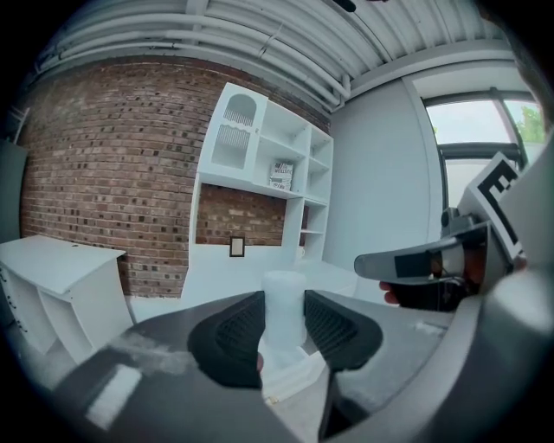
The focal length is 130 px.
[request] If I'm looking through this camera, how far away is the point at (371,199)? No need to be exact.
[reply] 1.05 m
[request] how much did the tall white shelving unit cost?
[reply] I can't tell its price from a photo.
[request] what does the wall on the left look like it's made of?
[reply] It looks like it's made of reddish-brown brick.
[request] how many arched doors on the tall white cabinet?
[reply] Just one.
